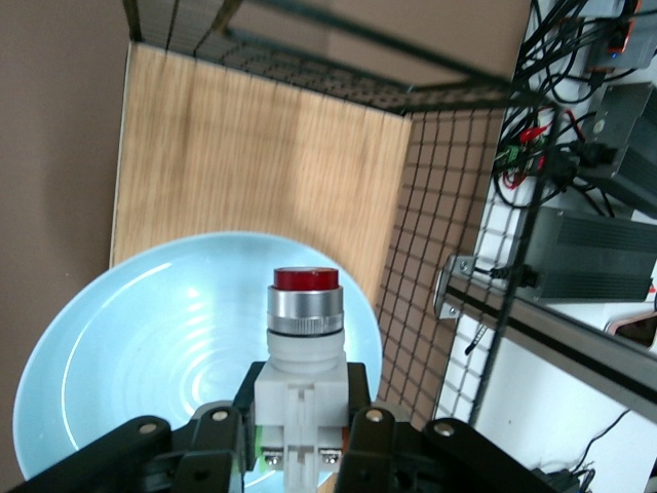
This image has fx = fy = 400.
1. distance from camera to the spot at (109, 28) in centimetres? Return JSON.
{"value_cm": 29}
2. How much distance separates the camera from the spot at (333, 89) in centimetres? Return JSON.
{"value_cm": 21}
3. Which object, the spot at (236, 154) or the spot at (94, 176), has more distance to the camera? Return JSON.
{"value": "spot at (94, 176)"}
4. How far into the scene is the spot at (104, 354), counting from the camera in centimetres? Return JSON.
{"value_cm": 19}
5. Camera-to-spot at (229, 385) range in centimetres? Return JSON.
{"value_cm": 22}
